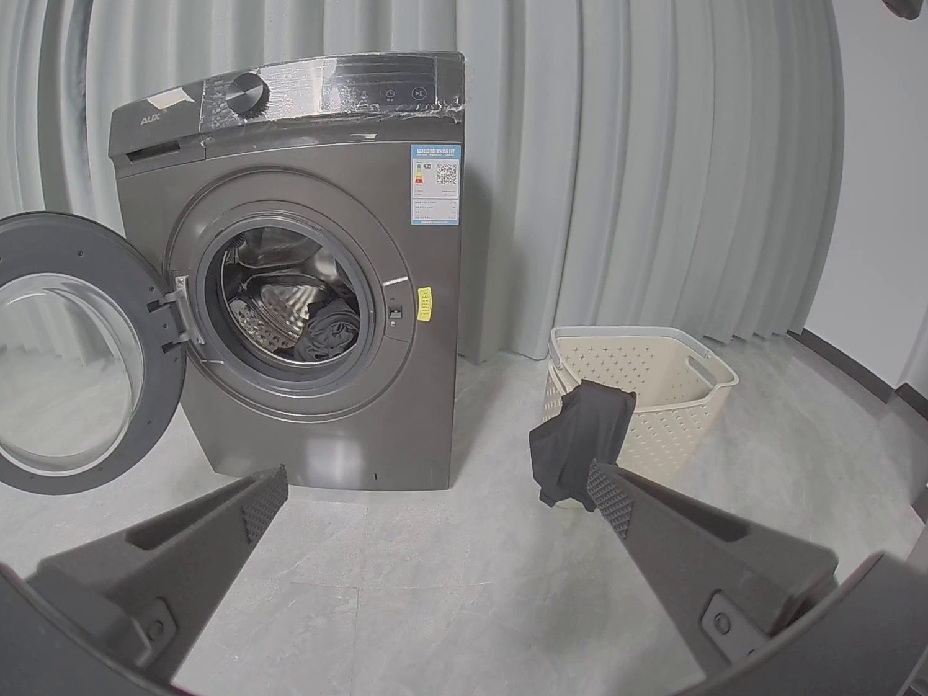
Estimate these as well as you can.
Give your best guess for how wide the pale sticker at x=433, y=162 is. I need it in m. 0.067
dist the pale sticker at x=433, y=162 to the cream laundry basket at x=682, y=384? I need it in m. 0.773
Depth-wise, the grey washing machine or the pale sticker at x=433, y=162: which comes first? pale sticker
